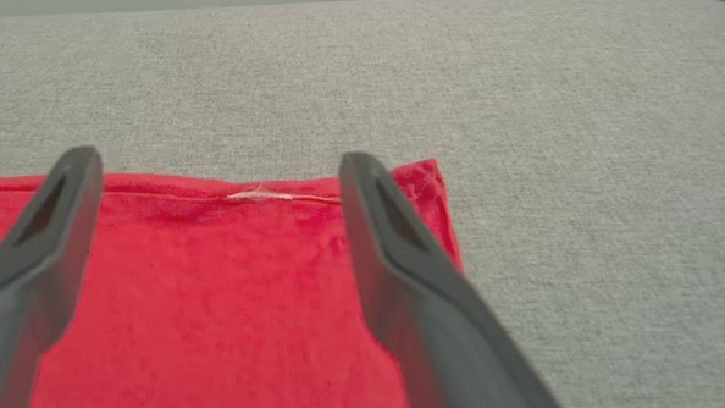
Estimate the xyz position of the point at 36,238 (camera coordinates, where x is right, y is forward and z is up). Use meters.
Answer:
(-0.045, 0.078, -0.006)

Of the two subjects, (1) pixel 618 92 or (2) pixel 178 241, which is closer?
(2) pixel 178 241

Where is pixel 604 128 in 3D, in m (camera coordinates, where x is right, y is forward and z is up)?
(0.109, 0.313, 0.036)

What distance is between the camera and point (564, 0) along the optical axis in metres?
0.430

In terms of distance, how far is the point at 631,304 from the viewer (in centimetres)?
24.3

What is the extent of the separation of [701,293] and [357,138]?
13.7 centimetres

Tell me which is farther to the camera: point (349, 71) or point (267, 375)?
point (349, 71)

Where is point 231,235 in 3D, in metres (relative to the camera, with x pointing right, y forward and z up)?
(-0.051, 0.236, -0.013)

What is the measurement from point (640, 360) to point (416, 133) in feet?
0.400

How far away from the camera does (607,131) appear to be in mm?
313

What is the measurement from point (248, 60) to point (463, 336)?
0.924 ft

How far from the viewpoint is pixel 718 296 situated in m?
0.252

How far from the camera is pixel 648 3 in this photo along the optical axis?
43.6 cm

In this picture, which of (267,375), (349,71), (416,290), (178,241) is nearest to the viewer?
(416,290)

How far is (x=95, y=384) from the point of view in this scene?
7.50 inches

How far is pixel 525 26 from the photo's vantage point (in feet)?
1.277

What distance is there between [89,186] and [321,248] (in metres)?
0.150

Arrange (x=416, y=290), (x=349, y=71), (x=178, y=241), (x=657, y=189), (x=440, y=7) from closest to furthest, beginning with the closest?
(x=416, y=290) < (x=178, y=241) < (x=657, y=189) < (x=349, y=71) < (x=440, y=7)

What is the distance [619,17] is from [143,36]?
29.7cm

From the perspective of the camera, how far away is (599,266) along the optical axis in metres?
0.253

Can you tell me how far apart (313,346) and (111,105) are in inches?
6.54

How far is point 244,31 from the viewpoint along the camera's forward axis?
36.7 centimetres
